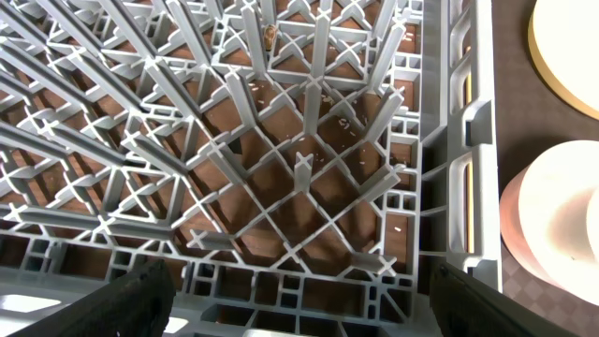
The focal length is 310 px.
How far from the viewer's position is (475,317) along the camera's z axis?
0.236 feet

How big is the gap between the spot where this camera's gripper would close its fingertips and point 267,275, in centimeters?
16.1

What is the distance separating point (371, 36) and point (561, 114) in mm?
196

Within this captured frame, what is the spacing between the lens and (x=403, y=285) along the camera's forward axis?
0.243 metres

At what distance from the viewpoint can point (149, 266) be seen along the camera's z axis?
8.5 centimetres

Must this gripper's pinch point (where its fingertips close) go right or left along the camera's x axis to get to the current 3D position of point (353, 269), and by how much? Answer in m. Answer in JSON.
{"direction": "right", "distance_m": 0.042}

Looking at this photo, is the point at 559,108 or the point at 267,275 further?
the point at 559,108

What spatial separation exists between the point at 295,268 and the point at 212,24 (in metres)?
0.244

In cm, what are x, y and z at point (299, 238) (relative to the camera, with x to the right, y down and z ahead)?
(-0.2, 5.8, 25.3)

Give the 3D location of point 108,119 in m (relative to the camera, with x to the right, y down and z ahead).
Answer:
(-0.173, -0.044, 0.269)

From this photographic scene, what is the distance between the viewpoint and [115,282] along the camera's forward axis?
74 millimetres

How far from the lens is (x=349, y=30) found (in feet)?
0.964

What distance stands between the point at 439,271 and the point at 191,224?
213 mm

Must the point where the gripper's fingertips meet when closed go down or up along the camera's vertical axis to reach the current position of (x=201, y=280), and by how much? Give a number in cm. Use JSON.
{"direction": "down", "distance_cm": 5.5}

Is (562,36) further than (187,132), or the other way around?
(562,36)

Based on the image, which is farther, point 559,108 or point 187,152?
point 559,108

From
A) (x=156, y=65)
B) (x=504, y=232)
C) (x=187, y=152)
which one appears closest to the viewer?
(x=156, y=65)

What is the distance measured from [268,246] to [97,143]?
154mm

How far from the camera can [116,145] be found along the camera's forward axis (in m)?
0.273

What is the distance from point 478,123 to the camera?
195 mm

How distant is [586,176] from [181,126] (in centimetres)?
31.3

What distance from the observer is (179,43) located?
295mm

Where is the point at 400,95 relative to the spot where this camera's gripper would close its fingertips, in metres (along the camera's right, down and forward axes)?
(0.063, -0.080, 0.097)

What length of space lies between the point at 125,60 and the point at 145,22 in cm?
4.6

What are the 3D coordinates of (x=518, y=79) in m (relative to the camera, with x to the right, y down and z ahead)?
(0.213, -0.089, 0.296)

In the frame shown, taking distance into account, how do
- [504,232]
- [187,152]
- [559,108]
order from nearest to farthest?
[504,232]
[187,152]
[559,108]

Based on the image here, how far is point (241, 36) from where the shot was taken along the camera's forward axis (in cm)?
29.3
